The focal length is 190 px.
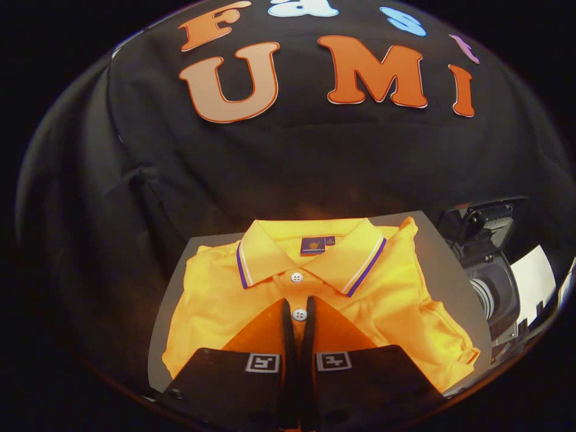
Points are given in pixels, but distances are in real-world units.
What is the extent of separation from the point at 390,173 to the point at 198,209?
78.0 centimetres

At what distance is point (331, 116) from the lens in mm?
502

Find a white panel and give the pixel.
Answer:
[534,279]

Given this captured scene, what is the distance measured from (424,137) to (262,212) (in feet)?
2.336

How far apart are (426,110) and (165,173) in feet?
3.279

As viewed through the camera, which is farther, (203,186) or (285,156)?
(203,186)

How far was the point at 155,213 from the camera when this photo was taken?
2.127 feet

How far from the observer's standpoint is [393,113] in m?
0.468

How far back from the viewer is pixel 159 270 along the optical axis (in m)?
0.622

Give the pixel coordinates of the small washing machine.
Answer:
[489, 288]

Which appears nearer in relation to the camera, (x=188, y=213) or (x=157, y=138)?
(x=157, y=138)

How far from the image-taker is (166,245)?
2.256 ft

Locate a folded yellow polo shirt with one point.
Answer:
(390, 300)

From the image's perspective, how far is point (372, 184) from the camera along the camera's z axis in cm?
65.0

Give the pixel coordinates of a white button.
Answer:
(300, 314)

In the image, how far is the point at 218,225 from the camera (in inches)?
32.73

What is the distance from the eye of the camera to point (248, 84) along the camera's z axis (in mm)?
429

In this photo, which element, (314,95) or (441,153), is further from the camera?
(441,153)

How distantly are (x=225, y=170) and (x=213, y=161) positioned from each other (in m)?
0.059

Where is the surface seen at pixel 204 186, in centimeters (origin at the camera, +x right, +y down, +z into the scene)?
(-33.2, -13.4, 71.4)

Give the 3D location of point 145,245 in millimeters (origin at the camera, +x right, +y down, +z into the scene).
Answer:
(-552, 125, 583)

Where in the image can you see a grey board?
(444, 258)
